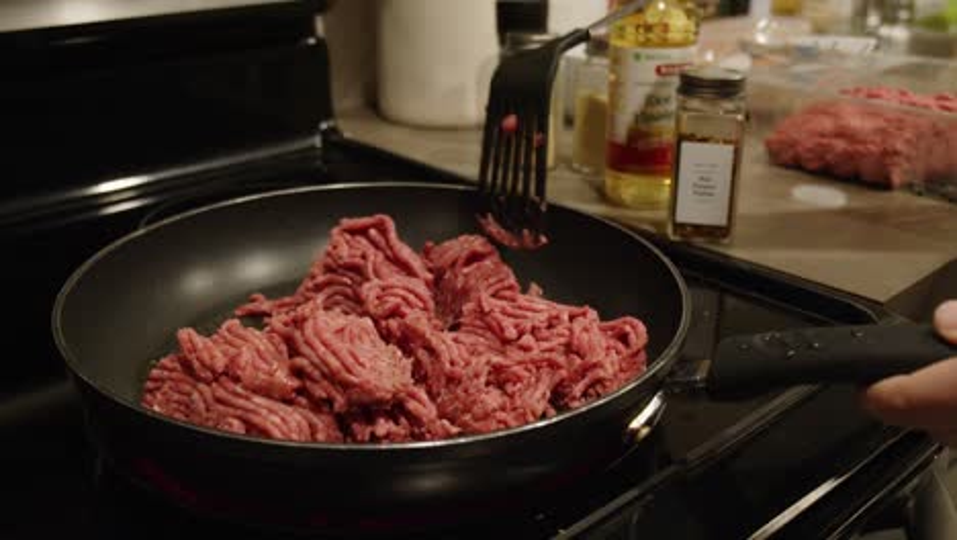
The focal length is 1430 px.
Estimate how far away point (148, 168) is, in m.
0.892
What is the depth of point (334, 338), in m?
0.660
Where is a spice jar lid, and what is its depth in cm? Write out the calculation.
Position in the image: (710, 82)
Opposite edges: (681, 80), (743, 82)
Apparent span = sqrt((743 - 681)^2 + (82 - 80)^2) = 62 px
Real span ≈ 3.4 cm
Distance = focal length * real span / apparent span = 1430 * 3.4 / 62 = 78.4 cm
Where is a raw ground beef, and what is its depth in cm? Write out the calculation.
Position in the image: (397, 350)
Opposite edges: (152, 371), (643, 330)
Apparent span = sqrt((643 - 152)^2 + (371 - 330)^2) = 493 px
Real span ≈ 23.2 cm
Distance = focal length * real span / apparent span = 1430 * 23.2 / 493 = 67.3 cm
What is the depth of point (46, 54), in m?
0.822
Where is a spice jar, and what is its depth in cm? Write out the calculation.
Position in the image: (708, 154)
Opposite edges: (702, 240), (714, 66)
Apparent span = sqrt((714 - 702)^2 + (240 - 66)^2) = 174 px
Real span ≈ 10.0 cm
Distance = focal length * real span / apparent span = 1430 * 10.0 / 174 = 82.2 cm
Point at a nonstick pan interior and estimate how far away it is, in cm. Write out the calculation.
Position in the image: (287, 246)
Opposite edges: (66, 289), (655, 252)
Apparent span = sqrt((655 - 66)^2 + (289 - 252)^2) = 590 px
Real span ≈ 32.2 cm
Distance = focal length * real span / apparent span = 1430 * 32.2 / 590 = 78.0 cm
